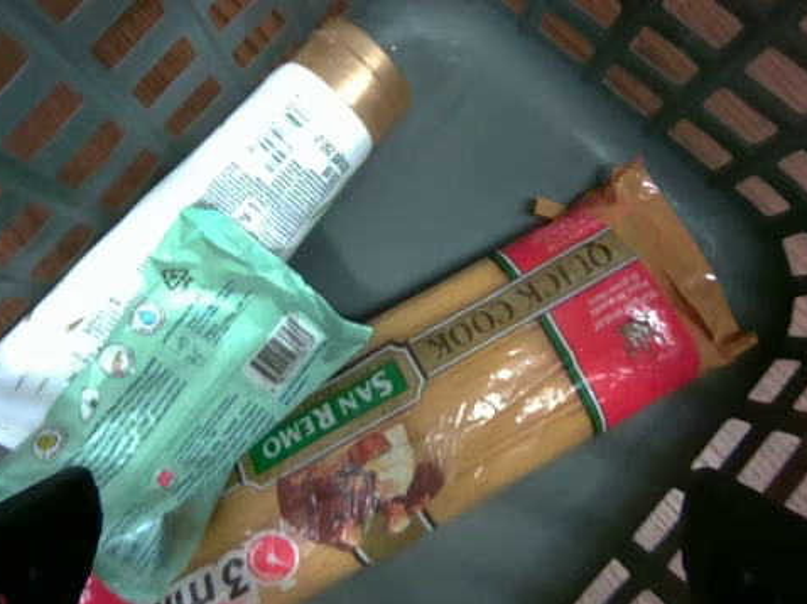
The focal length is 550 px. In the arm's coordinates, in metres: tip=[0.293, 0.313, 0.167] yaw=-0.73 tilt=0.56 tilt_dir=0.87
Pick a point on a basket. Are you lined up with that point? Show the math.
Basket: at (29, 103)
Spot straight below the gripper: (384, 426)
Gap right in the image ≈ -0.099 m
Gap up in the image ≈ 0.094 m
Image right, in the arm's axes = (cos(yaw), sin(yaw)) = (cos(-0.73), sin(-0.73)) = (0.745, -0.667)
Image up, in the arm's axes = (-sin(yaw), cos(yaw)) = (0.667, 0.745)
Move = gap right × image right + gap up × image up = -0.099 × (0.745, -0.667) + 0.094 × (0.667, 0.745) = (-0.011, 0.136) m
New position = tip + move = (0.293, 0.313) + (-0.011, 0.136) = (0.282, 0.449) m
Distance to move = √((-0.011)² + 0.136²) = 0.136 m
Lined up (within 0.02 m)? 0.136 ≥ 0.02, so no
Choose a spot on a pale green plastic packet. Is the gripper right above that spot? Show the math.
Pale green plastic packet: at (228, 343)
Spot straight below the gripper: (384, 426)
Gap right in the image ≈ -0.057 m
Gap up in the image ≈ 0.031 m
Image right, in the arm's axes = (cos(yaw), sin(yaw)) = (cos(-0.73), sin(-0.73)) = (0.745, -0.667)
Image up, in the arm's axes = (-sin(yaw), cos(yaw)) = (0.667, 0.745)
Move = gap right × image right + gap up × image up = -0.057 × (0.745, -0.667) + 0.031 × (0.667, 0.745) = (-0.022, 0.061) m
New position = tip + move = (0.293, 0.313) + (-0.022, 0.061) = (0.271, 0.374) m
Distance to move = √((-0.022)² + 0.061²) = 0.065 m
Lined up (within 0.02 m)? 0.065 ≥ 0.02, so no
